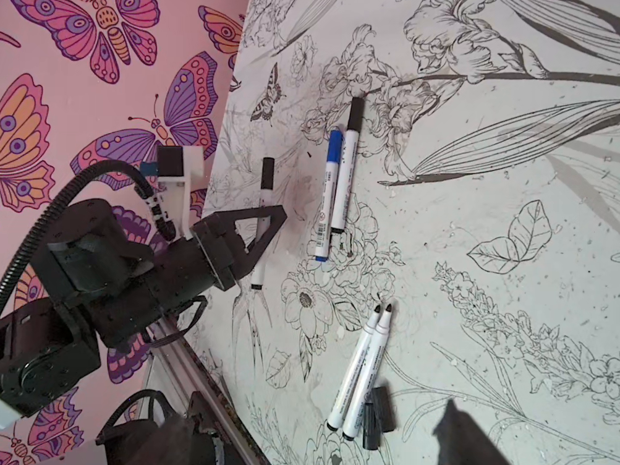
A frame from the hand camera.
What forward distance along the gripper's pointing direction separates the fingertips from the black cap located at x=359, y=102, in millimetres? 380
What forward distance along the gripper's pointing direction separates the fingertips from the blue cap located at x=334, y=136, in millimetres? 381
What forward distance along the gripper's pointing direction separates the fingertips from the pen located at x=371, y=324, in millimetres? 234
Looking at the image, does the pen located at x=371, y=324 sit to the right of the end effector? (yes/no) yes
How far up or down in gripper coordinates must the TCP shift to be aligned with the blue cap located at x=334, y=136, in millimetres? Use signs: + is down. 62
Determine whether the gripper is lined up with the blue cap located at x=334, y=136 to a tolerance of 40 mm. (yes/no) no
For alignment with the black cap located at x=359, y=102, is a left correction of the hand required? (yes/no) no
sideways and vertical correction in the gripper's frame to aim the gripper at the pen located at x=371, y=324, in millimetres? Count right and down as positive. (57, 182)
